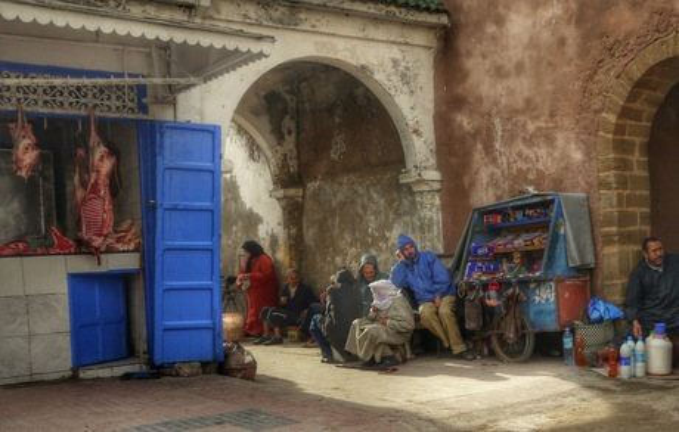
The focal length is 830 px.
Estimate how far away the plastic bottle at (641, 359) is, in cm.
780.5
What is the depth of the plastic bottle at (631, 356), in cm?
787.9
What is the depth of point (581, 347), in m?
8.492
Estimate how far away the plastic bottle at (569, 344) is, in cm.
859.4
